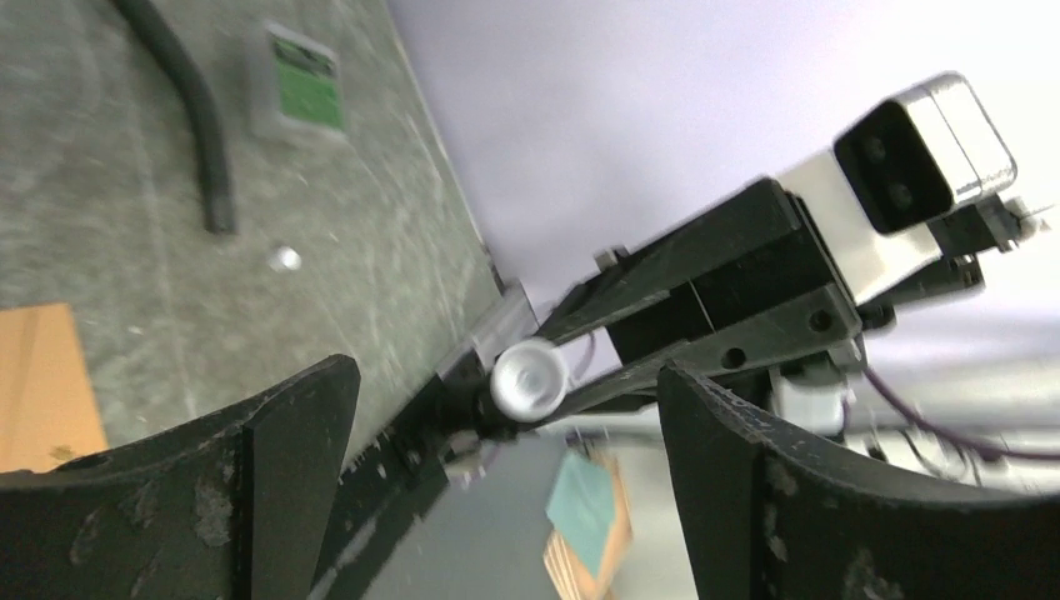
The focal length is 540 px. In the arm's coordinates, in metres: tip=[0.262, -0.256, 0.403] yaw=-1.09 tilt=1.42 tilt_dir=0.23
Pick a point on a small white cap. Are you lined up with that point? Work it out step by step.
Small white cap: pixel (531, 374)
Where the gripper would land if it went straight down: left of the picture
Offset right in the picture ≈ 0.042 m
Offset up in the picture ≈ 0.010 m
Picture right, in the arm's axes = (cos(yaw), sin(yaw)) = (cos(-1.09), sin(-1.09)) = (0.462, -0.887)
Picture up, in the arm's axes = (-sin(yaw), cos(yaw)) = (0.887, 0.462)
Move = offset right · picture right + offset up · picture up = 0.042 · (0.462, -0.887) + 0.010 · (0.887, 0.462) = (0.028, -0.033) m
New position = tip + move = (0.262, -0.256) + (0.028, -0.033) = (0.290, -0.289) m
Distance to move = √(0.028² + (-0.033)²) = 0.043 m
Lined up (within 0.02 m)? 0.043 ≥ 0.02, so no
